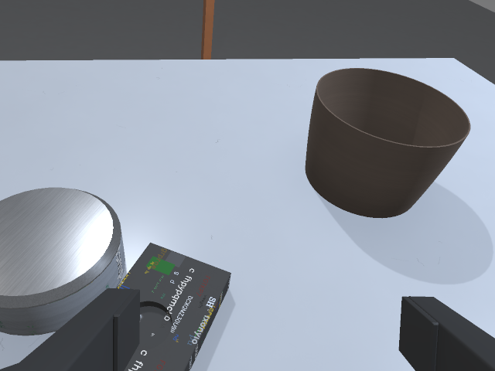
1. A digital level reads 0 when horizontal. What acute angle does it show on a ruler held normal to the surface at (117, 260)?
0 deg
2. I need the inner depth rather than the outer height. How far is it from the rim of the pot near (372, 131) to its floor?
70 mm
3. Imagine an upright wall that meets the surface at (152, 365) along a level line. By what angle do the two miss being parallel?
90 deg
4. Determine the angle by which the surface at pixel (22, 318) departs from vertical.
0 deg
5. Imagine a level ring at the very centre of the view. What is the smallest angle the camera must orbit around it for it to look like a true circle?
49 deg
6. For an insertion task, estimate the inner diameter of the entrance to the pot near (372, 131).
114 mm
